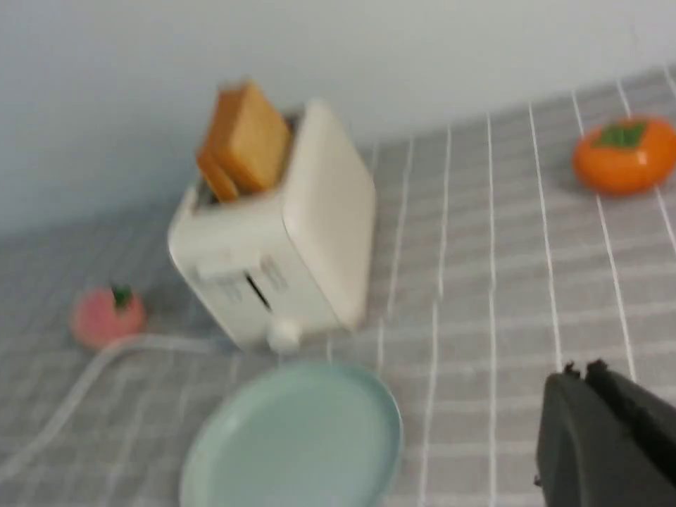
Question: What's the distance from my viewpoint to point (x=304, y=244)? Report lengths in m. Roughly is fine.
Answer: Maybe 0.52 m.

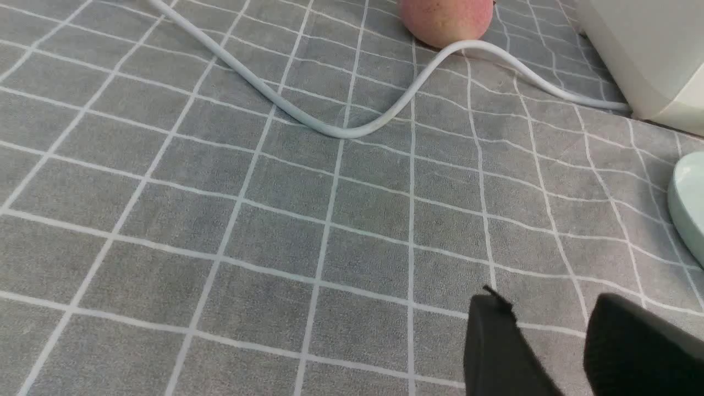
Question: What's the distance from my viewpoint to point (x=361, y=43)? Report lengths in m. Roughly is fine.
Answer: Maybe 0.40 m.

